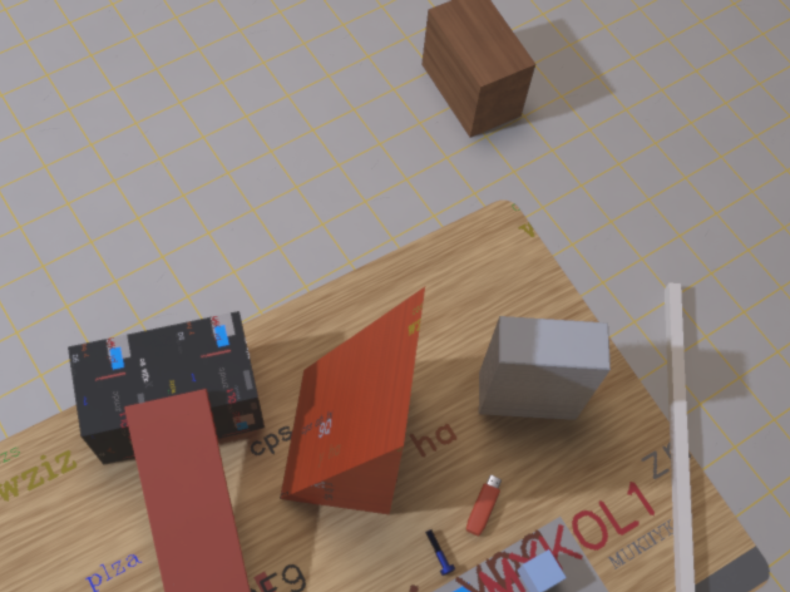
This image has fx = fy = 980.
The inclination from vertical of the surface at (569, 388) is 0°.
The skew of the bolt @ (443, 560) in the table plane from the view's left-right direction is 65°.
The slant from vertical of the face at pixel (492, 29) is 90°.
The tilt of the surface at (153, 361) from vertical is 90°.
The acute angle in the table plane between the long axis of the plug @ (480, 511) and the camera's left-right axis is 66°.
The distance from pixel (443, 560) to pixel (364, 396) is 0.12m.
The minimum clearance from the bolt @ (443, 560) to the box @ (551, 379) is 0.08m.
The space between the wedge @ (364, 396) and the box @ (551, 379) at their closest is 0.05m.
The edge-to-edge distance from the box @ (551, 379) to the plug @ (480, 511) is 0.04m.
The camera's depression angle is 64°.
